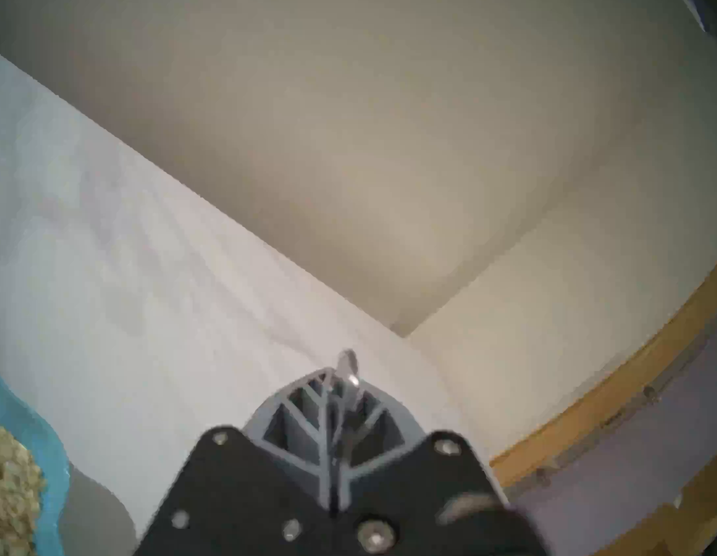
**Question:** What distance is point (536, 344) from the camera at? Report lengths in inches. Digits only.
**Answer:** 39.2

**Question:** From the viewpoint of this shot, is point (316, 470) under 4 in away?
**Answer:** yes

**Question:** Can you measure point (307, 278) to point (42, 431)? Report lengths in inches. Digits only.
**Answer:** 27.2

